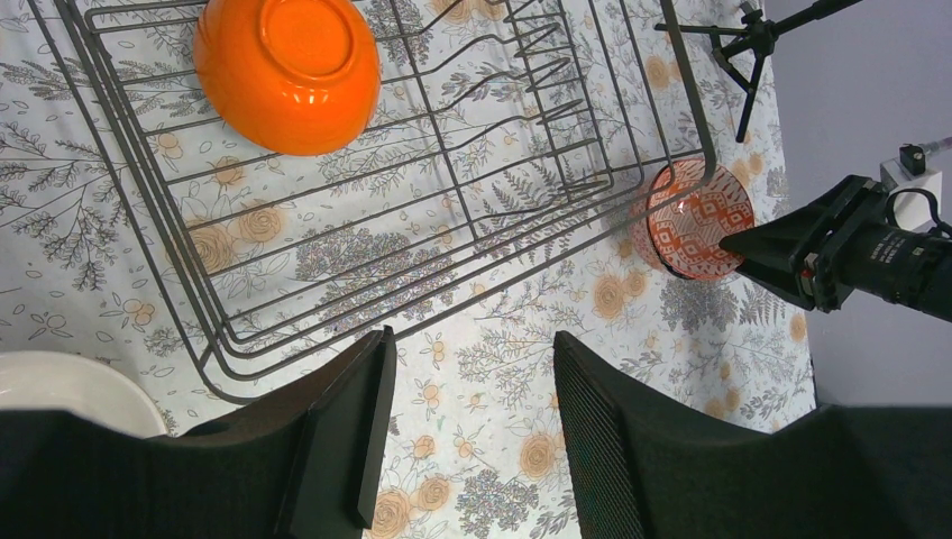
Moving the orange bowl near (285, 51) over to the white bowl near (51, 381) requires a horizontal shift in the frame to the left.
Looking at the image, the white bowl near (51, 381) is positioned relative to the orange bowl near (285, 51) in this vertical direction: down.
